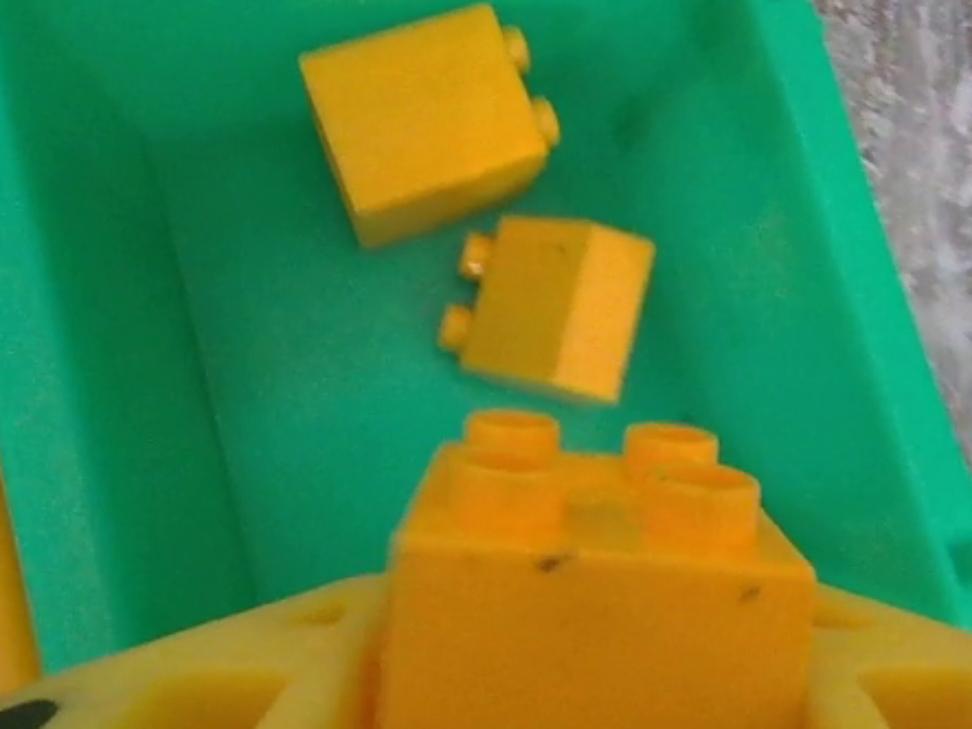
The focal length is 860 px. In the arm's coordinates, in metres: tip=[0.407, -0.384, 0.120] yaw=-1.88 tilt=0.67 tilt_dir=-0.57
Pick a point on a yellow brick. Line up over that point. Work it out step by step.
Yellow brick: pixel (591, 651)
Spot straight below the gripper: (573, 621)
Error right in the picture ~ -0.005 m, after correcting for the viewing angle (in raw pixels, the point is right of the landing spot)
Error up in the picture ~ 0.003 m
Picture right, in the arm's axes = (cos(yaw), sin(yaw)) = (cos(-1.88), sin(-1.88)) = (-0.304, -0.953)
Picture up, in the arm's axes = (-sin(yaw), cos(yaw)) = (0.953, -0.304)
Move = error right * picture right + error up * picture up = -0.005 * (-0.304, -0.953) + 0.003 * (0.953, -0.304) = (0.004, 0.004) m
Target = tip + move = (0.407, -0.384) + (0.004, 0.004) = (0.411, -0.380) m
Length of the move = sqrt(0.004**2 + 0.004**2) = 0.006 m
Already lined up (within 0.02 m)? 0.006 < 0.02, so yes
